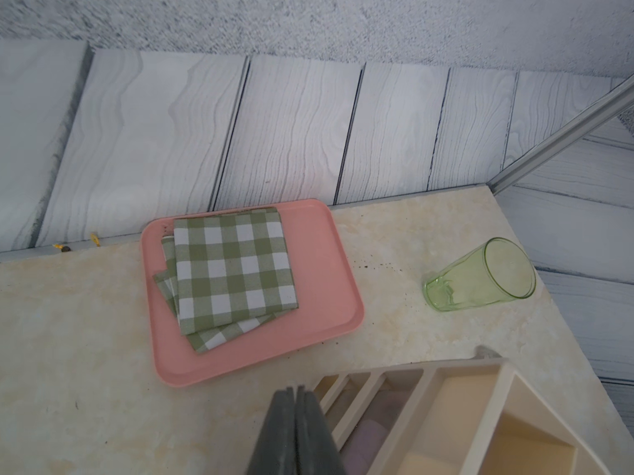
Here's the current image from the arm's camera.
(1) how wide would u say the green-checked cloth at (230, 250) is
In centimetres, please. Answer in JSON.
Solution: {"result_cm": 15.7}
